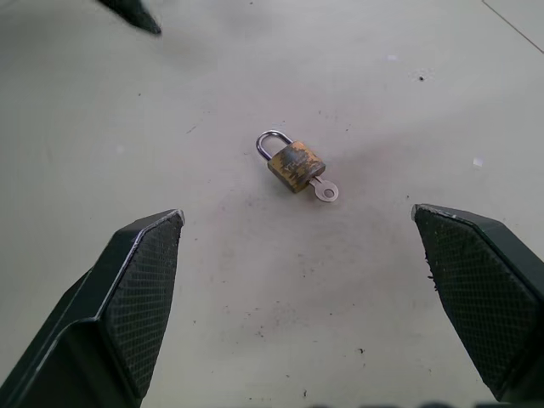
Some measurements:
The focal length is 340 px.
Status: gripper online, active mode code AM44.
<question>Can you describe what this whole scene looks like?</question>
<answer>A worn brass-coloured padlock with a silver shackle lies on a pale, slightly dirty surface, with a key in it. Two dark gripper fingers with textured inner pads reach in from the lower left and lower right. Part of another dark object shows at the top left, and small specks are scattered over the surface.</answer>
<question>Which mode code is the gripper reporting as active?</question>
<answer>Mode code AM44</answer>
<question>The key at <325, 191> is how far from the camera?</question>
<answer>roughly 18.9 centimeters</answer>
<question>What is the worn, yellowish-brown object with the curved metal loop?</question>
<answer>It is a padlock.</answer>
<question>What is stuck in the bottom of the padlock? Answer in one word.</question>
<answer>Key</answer>
